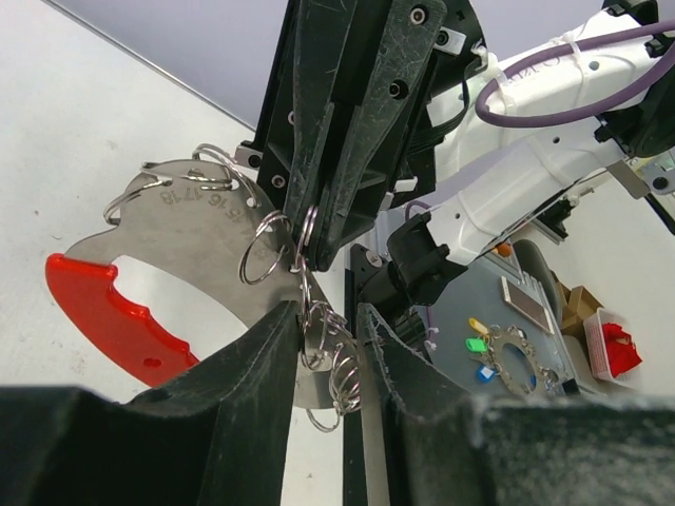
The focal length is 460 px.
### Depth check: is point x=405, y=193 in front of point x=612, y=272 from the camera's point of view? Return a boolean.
True

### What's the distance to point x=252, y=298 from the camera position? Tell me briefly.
Looks like 138 millimeters.

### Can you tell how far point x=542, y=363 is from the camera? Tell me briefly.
Point x=542, y=363 sits about 832 millimeters away.

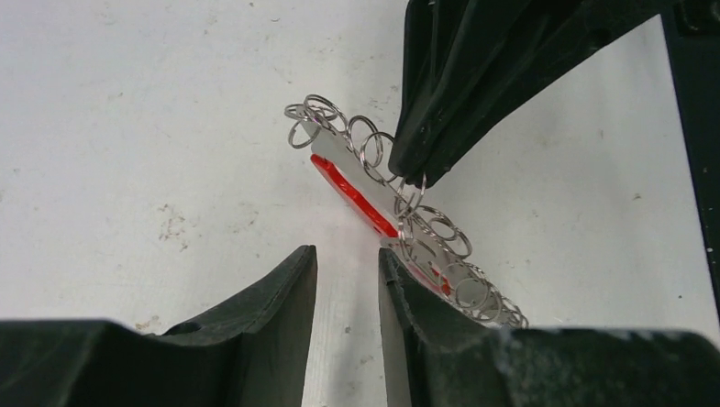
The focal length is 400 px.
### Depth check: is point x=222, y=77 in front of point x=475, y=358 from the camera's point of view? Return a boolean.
False

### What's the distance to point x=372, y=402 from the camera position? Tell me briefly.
Looks like 227 millimeters.

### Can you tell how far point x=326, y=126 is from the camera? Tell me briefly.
Point x=326, y=126 sits about 174 millimeters away.

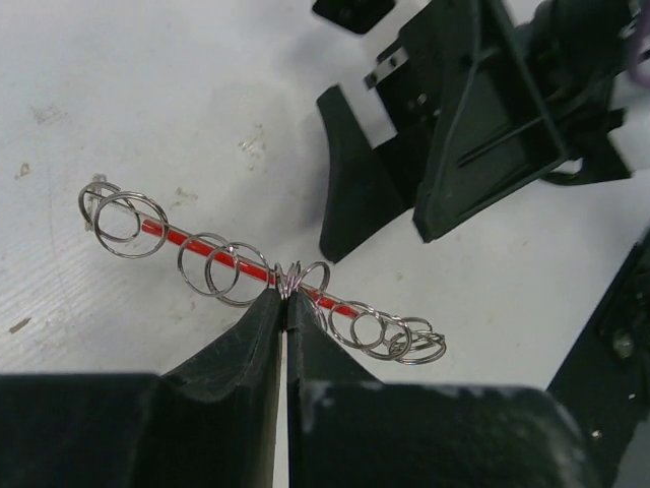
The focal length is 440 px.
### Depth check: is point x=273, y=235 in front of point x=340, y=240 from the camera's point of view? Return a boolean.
False

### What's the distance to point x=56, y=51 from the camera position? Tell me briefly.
Looks like 273 millimeters.

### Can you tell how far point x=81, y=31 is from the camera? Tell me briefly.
Point x=81, y=31 sits about 282 millimeters away.

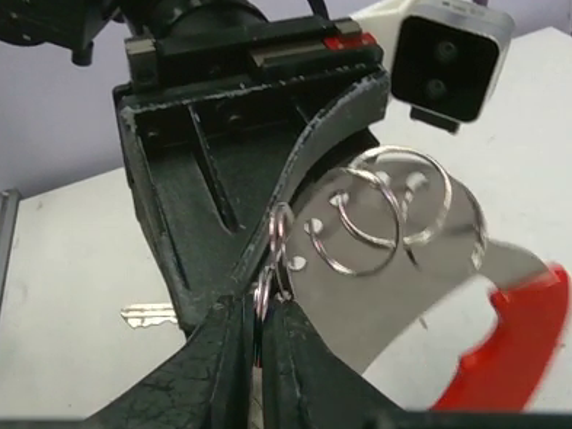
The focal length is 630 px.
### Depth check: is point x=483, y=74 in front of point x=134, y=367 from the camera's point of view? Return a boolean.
True

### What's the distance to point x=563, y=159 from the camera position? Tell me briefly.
Looks like 594 millimeters.

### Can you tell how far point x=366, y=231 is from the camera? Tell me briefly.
Point x=366, y=231 sits about 144 millimeters away.

